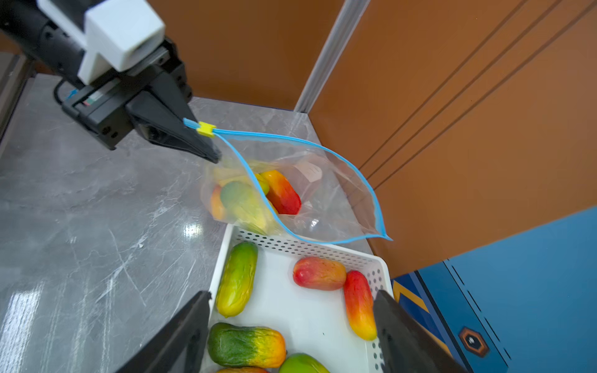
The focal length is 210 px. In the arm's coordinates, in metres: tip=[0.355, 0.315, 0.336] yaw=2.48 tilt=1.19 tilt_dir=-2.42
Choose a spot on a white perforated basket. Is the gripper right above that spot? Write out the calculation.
White perforated basket: at (305, 314)
Spot straight below the gripper: (206, 346)
Error right in the picture ≈ 0.172 m
Error up in the picture ≈ 0.051 m
Picture right, in the arm's axes = (cos(yaw), sin(yaw)) = (cos(2.48), sin(2.48)) = (-0.789, 0.614)
Picture up, in the arm's axes = (-sin(yaw), cos(yaw)) = (-0.614, -0.789)
Move = error right · picture right + error up · picture up = 0.172 · (-0.789, 0.614) + 0.051 · (-0.614, -0.789) = (-0.167, 0.065) m
Target = tip + move = (0.355, 0.315) + (-0.167, 0.065) = (0.188, 0.380) m
Distance to move = √((-0.167)² + 0.065²) = 0.179 m
Lined up (within 0.02 m)? 0.179 ≥ 0.02, so no
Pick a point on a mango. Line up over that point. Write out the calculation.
Mango: at (320, 273)
Spot straight below the gripper: (206, 346)
Error right in the picture ≈ 0.180 m
Error up in the picture ≈ 0.109 m
Picture right, in the arm's axes = (cos(yaw), sin(yaw)) = (cos(2.48), sin(2.48)) = (-0.789, 0.614)
Picture up, in the arm's axes = (-sin(yaw), cos(yaw)) = (-0.614, -0.789)
Move = error right · picture right + error up · picture up = 0.180 · (-0.789, 0.614) + 0.109 · (-0.614, -0.789) = (-0.209, 0.025) m
Target = tip + move = (0.355, 0.315) + (-0.209, 0.025) = (0.146, 0.340) m
Distance to move = √((-0.209)² + 0.025²) = 0.210 m
Lined up to begin with (within 0.02 m)? 0.210 ≥ 0.02, so no
